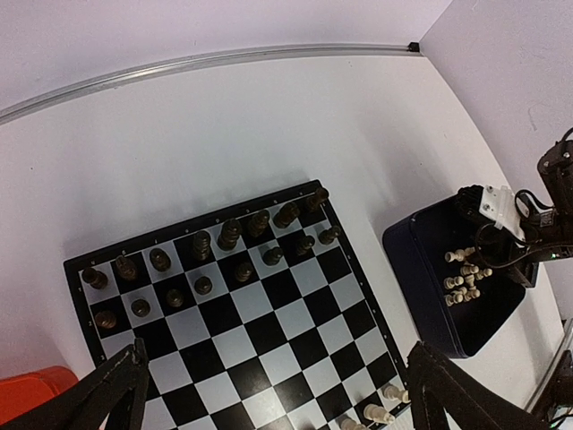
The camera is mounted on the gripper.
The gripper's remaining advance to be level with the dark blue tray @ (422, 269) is 0.185 m.
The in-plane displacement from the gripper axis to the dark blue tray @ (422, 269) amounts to 0.157 m right and 0.100 m down.
